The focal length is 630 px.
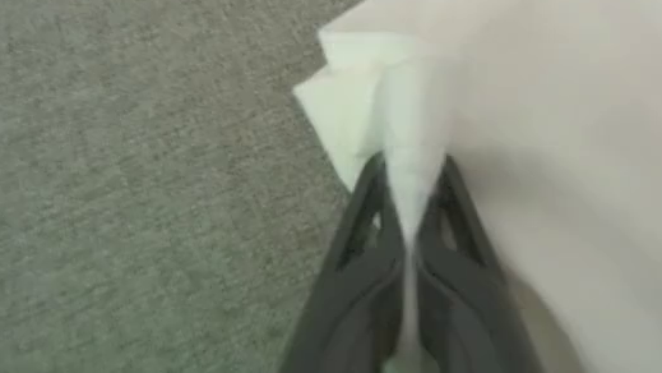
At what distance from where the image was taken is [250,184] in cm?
11.5

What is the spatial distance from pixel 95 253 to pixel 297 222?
0.033m

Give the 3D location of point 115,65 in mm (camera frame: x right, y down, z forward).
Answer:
(-42, -24, 129)

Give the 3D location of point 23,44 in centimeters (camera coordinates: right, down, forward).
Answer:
(-6.1, -2.9, 13.4)

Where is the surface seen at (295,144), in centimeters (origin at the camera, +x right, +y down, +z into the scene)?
(-0.6, -0.7, 11.6)

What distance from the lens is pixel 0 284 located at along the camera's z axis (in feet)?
0.378

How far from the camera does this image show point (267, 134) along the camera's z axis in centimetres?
11.8

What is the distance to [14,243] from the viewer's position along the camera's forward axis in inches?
4.64

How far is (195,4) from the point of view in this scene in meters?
0.133

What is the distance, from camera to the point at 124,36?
0.432 ft

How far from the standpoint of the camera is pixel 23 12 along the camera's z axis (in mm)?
138

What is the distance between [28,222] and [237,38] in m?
0.048

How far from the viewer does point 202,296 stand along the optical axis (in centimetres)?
10.9

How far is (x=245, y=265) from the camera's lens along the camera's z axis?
0.360 ft
